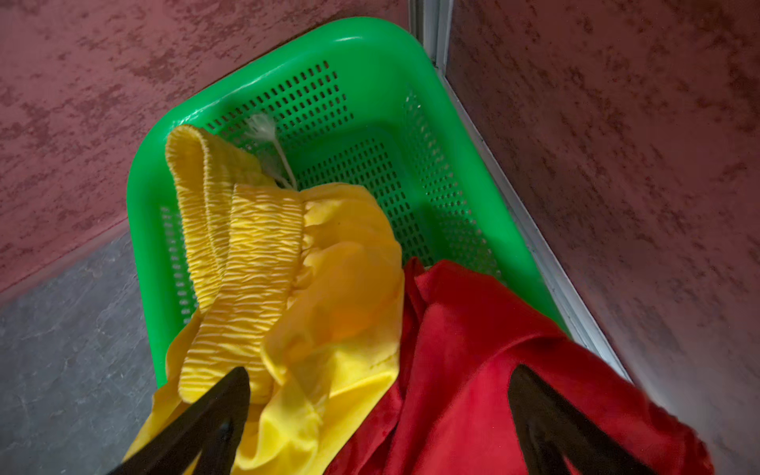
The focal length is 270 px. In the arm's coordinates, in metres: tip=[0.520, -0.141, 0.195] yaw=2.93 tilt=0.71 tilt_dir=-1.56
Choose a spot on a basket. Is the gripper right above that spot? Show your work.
Basket: at (349, 90)
Going straight down, the gripper lands at: (385, 361)
Offset right in the picture ≈ -0.042 m
Offset up in the picture ≈ 0.206 m
Picture right, in the arm's axes = (cos(yaw), sin(yaw)) = (cos(2.93), sin(2.93)) = (-0.978, 0.210)
Picture up, in the arm's axes = (-sin(yaw), cos(yaw)) = (-0.210, -0.978)
Move = offset right · picture right + offset up · picture up = -0.042 · (-0.978, 0.210) + 0.206 · (-0.210, -0.978) = (-0.002, -0.210) m
Target = tip + move = (0.520, -0.141) + (-0.002, -0.210) = (0.518, -0.351) m
Length of the move = √((-0.002)² + (-0.210)²) = 0.210 m
Lined up (within 0.02 m)? 0.210 ≥ 0.02, so no
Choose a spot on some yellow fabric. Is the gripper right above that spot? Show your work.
Yellow fabric: at (294, 258)
Going straight down, the gripper lands at: (385, 361)
Offset right in the picture ≈ -0.066 m
Offset up in the picture ≈ 0.052 m
Picture right, in the arm's axes = (cos(yaw), sin(yaw)) = (cos(2.93), sin(2.93)) = (-0.978, 0.210)
Picture up, in the arm's axes = (-sin(yaw), cos(yaw)) = (-0.210, -0.978)
Move = offset right · picture right + offset up · picture up = -0.066 · (-0.978, 0.210) + 0.052 · (-0.210, -0.978) = (0.054, -0.065) m
Target = tip + move = (0.520, -0.141) + (0.054, -0.065) = (0.574, -0.206) m
Length of the move = √(0.054² + (-0.065)²) = 0.085 m
Lined up (within 0.02 m)? 0.085 ≥ 0.02, so no
